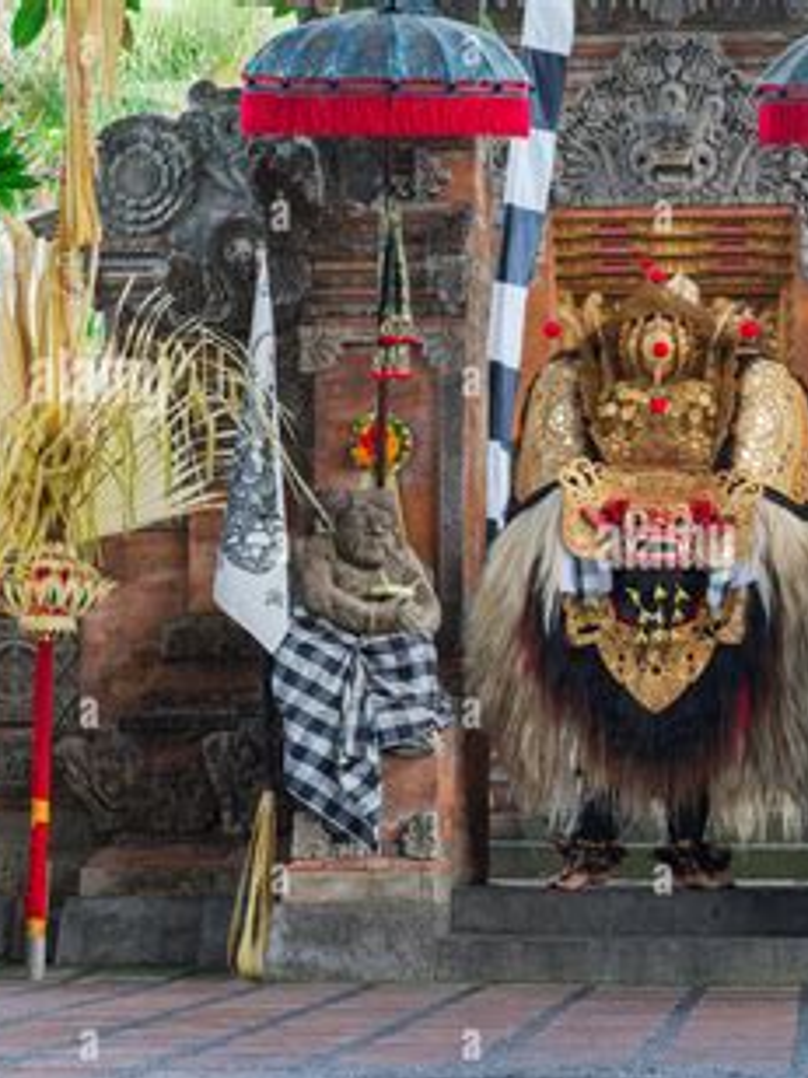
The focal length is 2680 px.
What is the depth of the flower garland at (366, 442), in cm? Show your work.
Edge pixels: (348, 442), (414, 442)
Real size: about 26.8 cm
Size in the image = 414 - 348 = 66 px
Depth = focal length * real size / size in the image = 2680 * 26.8 / 66 = 1088.2 cm
